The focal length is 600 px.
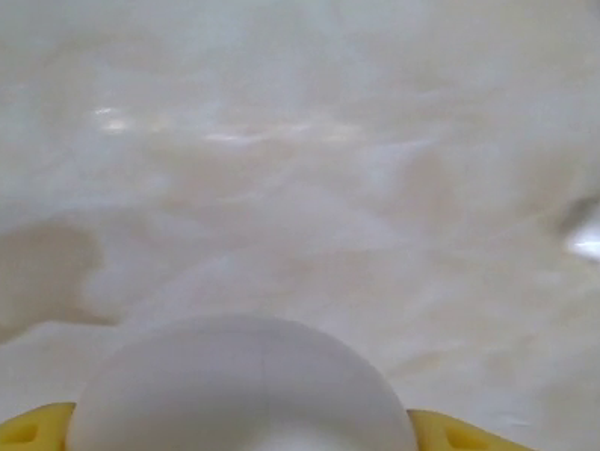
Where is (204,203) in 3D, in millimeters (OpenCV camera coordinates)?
(-23, -5, 141)

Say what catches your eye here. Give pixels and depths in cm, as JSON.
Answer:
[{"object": "white pebble-shaped charging case", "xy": [244, 444], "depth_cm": 6.7}]

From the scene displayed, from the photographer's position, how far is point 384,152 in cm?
15.9

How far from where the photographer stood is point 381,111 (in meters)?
0.16

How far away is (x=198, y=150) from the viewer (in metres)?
0.14

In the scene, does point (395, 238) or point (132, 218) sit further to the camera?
point (395, 238)

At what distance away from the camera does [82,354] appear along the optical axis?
13.7 centimetres

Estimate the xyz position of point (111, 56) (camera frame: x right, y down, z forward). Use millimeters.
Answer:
(-40, -36, 124)

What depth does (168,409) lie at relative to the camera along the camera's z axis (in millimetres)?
68

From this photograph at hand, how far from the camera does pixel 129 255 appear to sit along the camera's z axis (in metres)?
0.14

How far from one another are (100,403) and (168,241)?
0.233 feet

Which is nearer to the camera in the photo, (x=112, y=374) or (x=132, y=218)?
(x=112, y=374)

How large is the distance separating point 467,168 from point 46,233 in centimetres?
11.4

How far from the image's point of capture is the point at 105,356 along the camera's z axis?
139 millimetres

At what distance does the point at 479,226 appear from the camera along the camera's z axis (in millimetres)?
180

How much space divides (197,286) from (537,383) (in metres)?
0.13

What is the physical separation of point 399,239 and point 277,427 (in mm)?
107

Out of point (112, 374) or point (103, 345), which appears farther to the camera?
point (103, 345)
